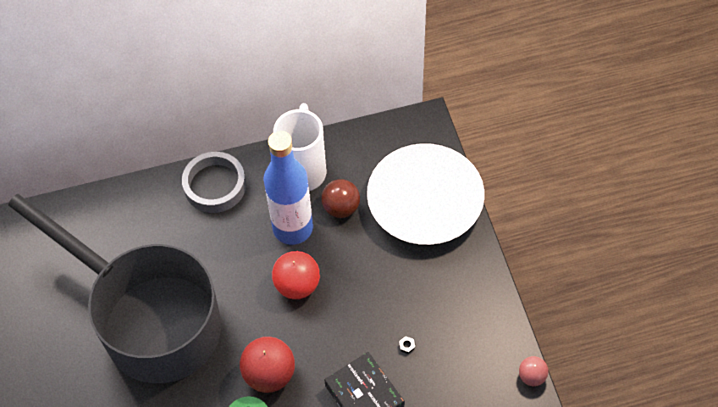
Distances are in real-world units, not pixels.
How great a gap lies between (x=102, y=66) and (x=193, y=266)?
1.181ft

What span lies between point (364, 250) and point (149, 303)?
0.319 m

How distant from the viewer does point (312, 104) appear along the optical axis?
2004 mm

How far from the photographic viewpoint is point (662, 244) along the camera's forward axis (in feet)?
7.885

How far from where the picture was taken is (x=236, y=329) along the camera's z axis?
5.440 feet

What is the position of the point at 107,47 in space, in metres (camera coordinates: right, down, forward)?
(-0.373, -0.232, 1.740)

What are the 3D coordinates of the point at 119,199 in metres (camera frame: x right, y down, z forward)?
(-0.361, -0.006, 1.772)

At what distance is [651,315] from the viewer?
2.323 meters

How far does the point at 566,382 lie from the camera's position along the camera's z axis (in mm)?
2256

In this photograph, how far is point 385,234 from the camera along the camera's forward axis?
173.0 centimetres

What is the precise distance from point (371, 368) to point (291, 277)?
16.8 cm

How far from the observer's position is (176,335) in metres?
1.651

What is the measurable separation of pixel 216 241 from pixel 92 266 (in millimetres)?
200

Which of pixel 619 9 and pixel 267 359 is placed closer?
pixel 267 359

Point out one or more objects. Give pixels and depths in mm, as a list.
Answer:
- pot (145, 303): 1677 mm

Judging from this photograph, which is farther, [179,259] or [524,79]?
[524,79]

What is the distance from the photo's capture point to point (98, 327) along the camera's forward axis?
160.5 cm

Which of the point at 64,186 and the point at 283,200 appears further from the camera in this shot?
the point at 64,186
